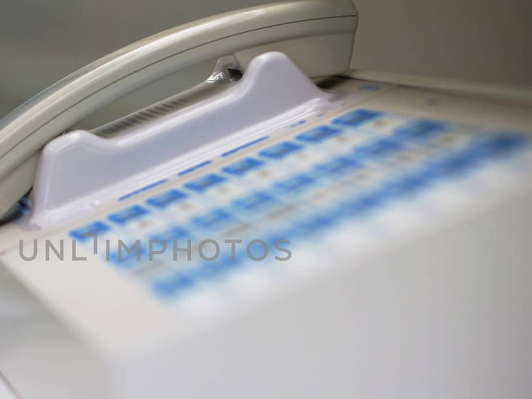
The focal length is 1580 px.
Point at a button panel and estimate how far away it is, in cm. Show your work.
Pixel: (289, 194)
Opposite edges: (100, 255), (531, 138)
Apparent span = sqrt((531 - 100)**2 + (255 - 138)**2) = 447 px
Actual span ~ 16.9 cm
Depth = focal length * actual span / apparent span = 1580 * 16.9 / 447 = 59.7 cm
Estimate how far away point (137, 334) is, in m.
0.535
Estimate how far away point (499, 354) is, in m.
0.551
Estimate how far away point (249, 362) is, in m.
0.533
